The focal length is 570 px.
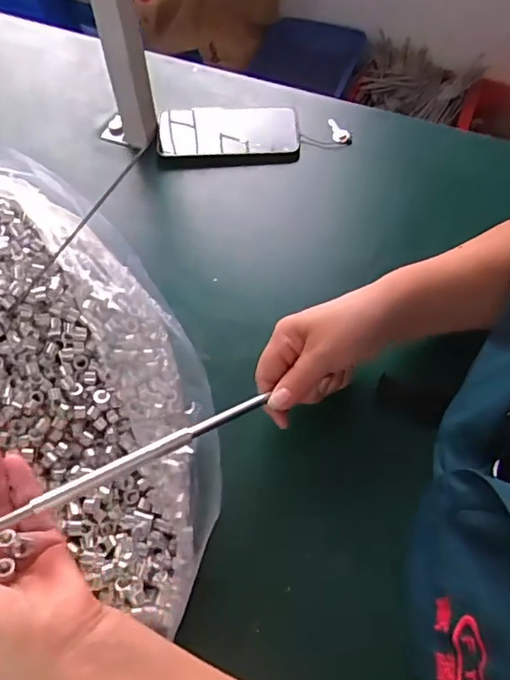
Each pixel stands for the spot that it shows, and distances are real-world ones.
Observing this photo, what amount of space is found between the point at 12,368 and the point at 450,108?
4.746ft

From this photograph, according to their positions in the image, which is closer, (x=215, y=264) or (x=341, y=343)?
(x=341, y=343)

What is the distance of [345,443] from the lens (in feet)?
1.804

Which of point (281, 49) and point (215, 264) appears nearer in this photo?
point (215, 264)

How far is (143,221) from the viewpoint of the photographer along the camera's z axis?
597mm

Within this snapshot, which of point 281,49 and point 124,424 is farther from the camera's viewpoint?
point 281,49

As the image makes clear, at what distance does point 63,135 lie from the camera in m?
0.681

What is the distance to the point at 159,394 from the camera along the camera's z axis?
45.3cm

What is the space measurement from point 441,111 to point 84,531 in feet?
4.834

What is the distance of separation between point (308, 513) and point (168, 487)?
17.8 cm

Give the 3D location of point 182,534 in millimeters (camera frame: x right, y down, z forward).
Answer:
(-54, 143, 416)

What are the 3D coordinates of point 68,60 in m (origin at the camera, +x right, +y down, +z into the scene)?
(-0.236, -0.353, 0.718)

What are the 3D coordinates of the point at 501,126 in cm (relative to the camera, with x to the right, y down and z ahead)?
(68.6, -59.2, 158.3)

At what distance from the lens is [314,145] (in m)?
0.643

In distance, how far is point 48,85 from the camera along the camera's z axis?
70.5 cm

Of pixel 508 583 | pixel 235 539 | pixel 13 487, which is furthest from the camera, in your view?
pixel 235 539

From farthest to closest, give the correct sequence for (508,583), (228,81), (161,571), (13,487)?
(228,81)
(161,571)
(13,487)
(508,583)

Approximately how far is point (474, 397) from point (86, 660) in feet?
0.916

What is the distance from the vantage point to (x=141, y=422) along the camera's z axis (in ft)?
1.464

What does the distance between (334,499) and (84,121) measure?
0.521m

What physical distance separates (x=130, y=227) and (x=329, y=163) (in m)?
0.234

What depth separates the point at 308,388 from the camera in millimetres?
439

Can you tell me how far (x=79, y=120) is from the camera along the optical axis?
0.685m
